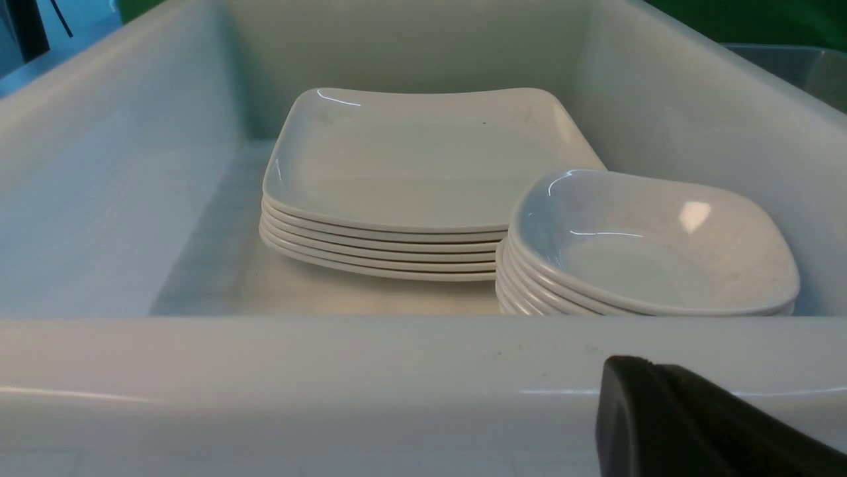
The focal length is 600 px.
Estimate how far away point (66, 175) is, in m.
0.292
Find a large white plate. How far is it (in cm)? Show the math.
Location: (395, 163)
Edges: (270, 161), (599, 160)
Size in the image = √((599 − 270)² + (161 − 160)²) = 329 px
Real size ≈ 23.4 cm
Distance = focal length × real size ÷ size in the image = 600 × 23.4 ÷ 329 = 42.7 cm
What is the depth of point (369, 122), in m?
0.525
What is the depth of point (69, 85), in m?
0.295
